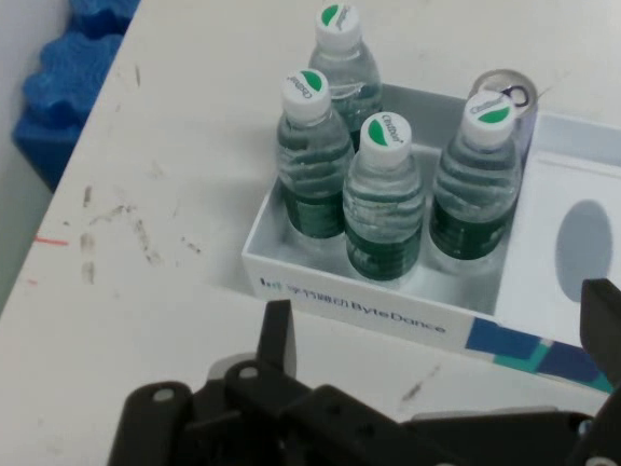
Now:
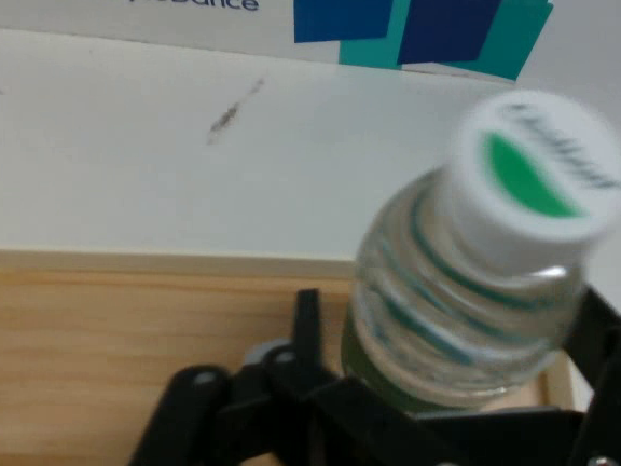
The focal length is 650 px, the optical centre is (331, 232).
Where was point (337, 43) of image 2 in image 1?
[493, 355]
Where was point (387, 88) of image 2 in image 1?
[525, 387]
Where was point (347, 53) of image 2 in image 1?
[499, 360]
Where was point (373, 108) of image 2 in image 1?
[513, 401]
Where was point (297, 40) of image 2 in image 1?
[466, 347]
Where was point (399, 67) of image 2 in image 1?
[535, 373]
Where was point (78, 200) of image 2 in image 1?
hidden
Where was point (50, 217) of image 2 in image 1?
hidden
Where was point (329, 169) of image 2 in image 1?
hidden
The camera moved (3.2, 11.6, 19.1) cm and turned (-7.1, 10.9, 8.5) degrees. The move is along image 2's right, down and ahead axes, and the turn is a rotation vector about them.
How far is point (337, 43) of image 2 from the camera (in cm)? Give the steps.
In image 1: (493, 355)
Lens distortion: small
Without the rotation = (493, 355) rotated by (7.1, -10.9, -8.5) degrees = (375, 256)
Parallax in y = 256 − 43 = 213 px
Pixels from centre = 256 − 232 = 24 px
Depth = (focal length × move down − pixels from centre × move ahead) / parallax = (650 × 11.6 − 24 × 19.1) / 213 = (7540 − 458.4) / 213 = 7081.6 / 213 = 33.2 cm
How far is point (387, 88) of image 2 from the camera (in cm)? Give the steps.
In image 1: (525, 387)
Lens distortion: small
Without the rotation = (525, 387) rotated by (7.1, -10.9, -8.5) degrees = (408, 280)
Parallax in y = 280 − 88 = 192 px
Pixels from centre = 280 − 232 = 48 px
Depth = (focal length × move down − pixels from centre × move ahead) / parallax = (650 × 11.6 − 48 × 19.1) / 192 = (7540 − 916.8) / 192 = 6623.2 / 192 = 34.5 cm
